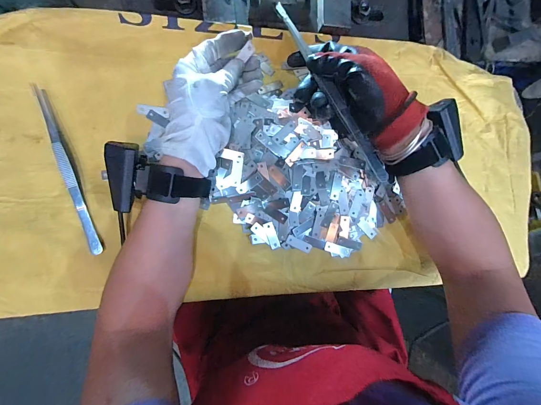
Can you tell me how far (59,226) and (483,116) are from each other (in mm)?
578

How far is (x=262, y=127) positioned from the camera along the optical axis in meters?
0.33

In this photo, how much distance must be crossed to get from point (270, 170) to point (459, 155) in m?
0.23

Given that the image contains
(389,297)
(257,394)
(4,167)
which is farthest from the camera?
(389,297)

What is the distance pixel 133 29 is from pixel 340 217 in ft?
1.12

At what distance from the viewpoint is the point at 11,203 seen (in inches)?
11.29

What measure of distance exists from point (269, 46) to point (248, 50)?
7.4 cm

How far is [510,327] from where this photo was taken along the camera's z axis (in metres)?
0.24

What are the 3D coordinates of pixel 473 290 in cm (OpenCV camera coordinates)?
(22.1, 9.6, 29.0)

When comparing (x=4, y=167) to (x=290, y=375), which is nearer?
(x=290, y=375)

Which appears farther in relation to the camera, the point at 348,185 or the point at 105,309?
the point at 348,185

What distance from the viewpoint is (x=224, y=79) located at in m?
0.27

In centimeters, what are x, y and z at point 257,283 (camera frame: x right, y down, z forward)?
(-1.7, 10.3, 33.8)

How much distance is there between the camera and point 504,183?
390mm

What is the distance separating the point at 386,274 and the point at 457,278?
0.08m

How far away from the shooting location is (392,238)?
0.37 m

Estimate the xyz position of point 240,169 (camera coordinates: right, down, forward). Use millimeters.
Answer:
(-37, -42, 334)

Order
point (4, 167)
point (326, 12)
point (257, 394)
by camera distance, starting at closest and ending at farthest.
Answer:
point (257, 394) < point (4, 167) < point (326, 12)

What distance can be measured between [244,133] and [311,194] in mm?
115

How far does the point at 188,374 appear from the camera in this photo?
442 mm

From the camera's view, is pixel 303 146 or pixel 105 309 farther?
pixel 303 146

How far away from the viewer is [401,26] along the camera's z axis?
15.38 inches

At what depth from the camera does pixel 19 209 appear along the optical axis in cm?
28.8
